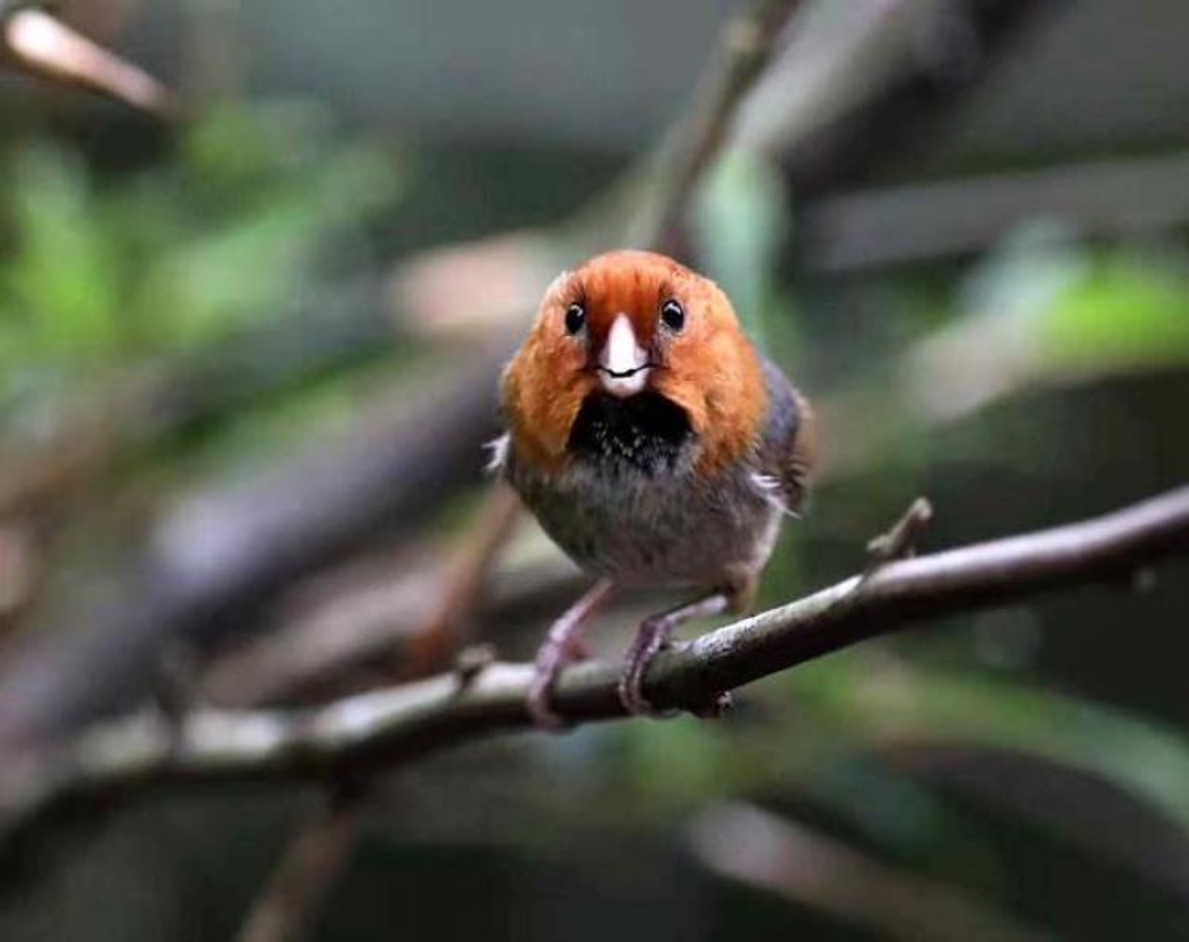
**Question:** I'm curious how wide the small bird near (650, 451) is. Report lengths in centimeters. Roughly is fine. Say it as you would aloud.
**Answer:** five centimetres

